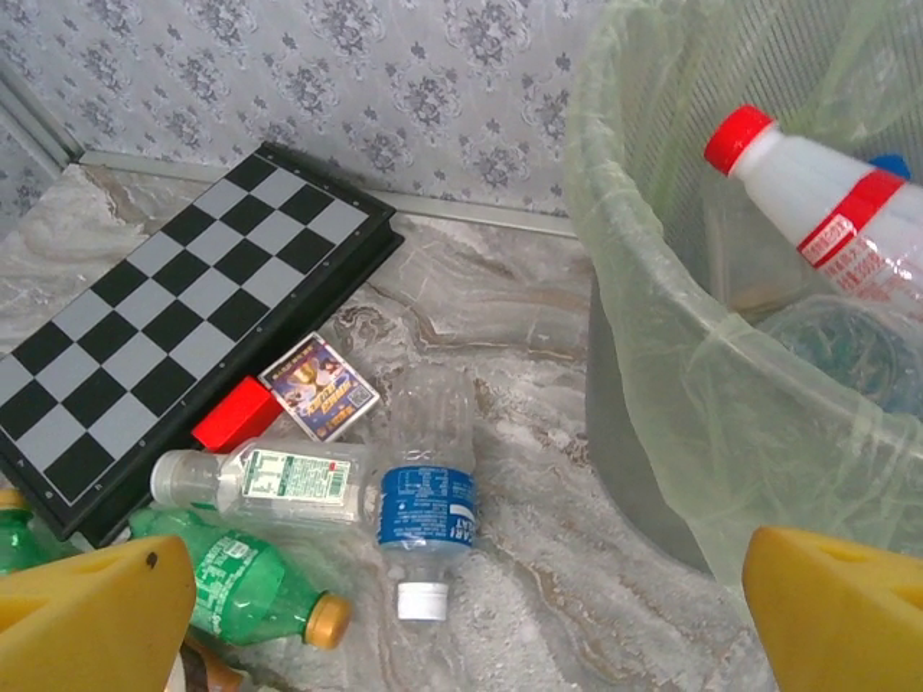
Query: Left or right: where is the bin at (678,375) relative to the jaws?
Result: right
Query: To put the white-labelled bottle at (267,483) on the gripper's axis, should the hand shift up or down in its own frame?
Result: down
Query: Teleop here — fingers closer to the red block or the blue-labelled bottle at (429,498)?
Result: blue-labelled bottle
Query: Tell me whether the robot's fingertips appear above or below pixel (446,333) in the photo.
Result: below
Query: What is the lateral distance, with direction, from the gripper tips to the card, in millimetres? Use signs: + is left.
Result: +113
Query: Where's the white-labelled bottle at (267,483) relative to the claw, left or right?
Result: left
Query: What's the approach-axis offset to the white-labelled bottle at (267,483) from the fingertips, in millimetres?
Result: 225
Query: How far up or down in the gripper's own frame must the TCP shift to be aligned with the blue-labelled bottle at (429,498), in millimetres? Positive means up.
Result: -161
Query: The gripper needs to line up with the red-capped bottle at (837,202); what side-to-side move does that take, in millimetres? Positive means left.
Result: -154
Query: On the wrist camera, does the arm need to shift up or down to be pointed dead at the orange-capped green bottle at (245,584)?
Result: down
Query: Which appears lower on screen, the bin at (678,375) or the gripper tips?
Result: the gripper tips
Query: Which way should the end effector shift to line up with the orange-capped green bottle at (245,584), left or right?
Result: left
